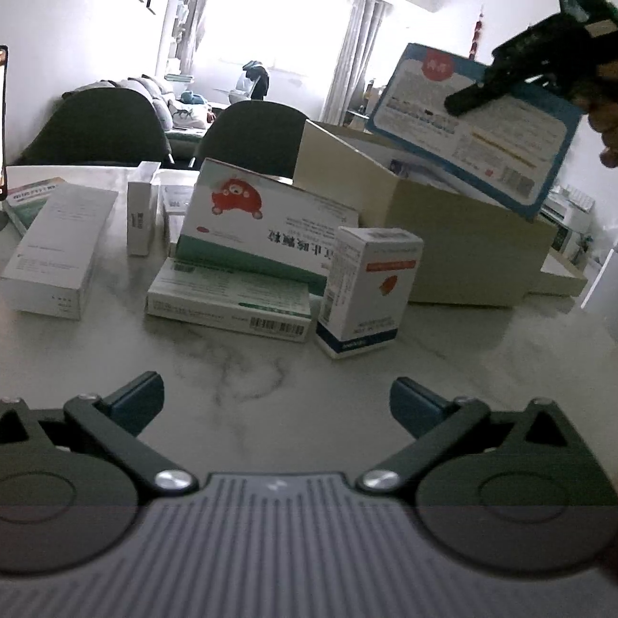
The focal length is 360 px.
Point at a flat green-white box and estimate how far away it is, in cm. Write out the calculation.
Pixel: (227, 302)
Edges: (150, 285), (311, 314)
Size in the image = √((311 - 150)² + (314 - 285)²) = 164 px
True size ≈ 11.2 cm
Distance from the camera = focal length · true size / size in the image = 360 · 11.2 / 164 = 24.6 cm
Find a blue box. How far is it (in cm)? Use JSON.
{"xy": [479, 128], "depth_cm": 22.5}
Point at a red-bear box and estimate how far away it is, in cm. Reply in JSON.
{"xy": [265, 218], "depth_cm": 26.2}
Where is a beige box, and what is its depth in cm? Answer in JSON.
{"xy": [431, 228], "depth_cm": 28.0}
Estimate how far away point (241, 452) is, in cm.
16.9
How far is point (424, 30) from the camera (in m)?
3.025
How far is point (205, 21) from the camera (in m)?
3.473
